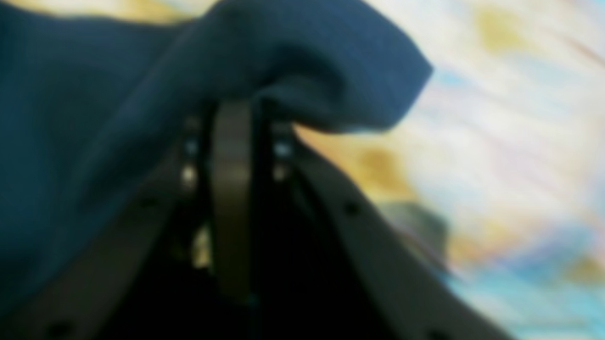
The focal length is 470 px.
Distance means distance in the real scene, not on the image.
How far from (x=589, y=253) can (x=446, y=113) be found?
0.150 feet

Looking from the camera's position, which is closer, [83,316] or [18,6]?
[83,316]

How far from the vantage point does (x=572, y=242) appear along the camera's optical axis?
0.383 ft

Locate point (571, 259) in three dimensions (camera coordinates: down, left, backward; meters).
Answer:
(0.021, -0.062, -0.117)

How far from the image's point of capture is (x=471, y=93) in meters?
0.117

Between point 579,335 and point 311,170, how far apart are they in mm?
76

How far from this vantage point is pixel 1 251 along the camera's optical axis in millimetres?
116

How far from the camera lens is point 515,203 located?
117 millimetres

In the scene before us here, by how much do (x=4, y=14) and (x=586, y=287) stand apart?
160 mm

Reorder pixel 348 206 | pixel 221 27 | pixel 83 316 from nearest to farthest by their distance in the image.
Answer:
1. pixel 83 316
2. pixel 348 206
3. pixel 221 27

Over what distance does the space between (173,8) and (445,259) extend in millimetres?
93

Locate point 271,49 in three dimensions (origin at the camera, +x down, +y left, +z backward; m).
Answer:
(-0.028, 0.008, -0.108)

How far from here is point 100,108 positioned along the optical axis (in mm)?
114

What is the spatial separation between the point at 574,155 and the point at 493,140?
0.018 meters

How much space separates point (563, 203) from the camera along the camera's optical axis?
11.7cm

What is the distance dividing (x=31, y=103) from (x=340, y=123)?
0.081 metres

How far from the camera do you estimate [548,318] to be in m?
0.117

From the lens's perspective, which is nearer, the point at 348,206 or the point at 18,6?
the point at 348,206

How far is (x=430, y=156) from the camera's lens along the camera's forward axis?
11.8 cm

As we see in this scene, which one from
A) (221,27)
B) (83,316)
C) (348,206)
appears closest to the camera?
(83,316)

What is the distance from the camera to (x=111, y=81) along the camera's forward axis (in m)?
0.113

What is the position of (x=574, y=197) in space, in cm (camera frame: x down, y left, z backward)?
(0.6, -6.3, -11.7)

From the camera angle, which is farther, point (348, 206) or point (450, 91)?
point (450, 91)
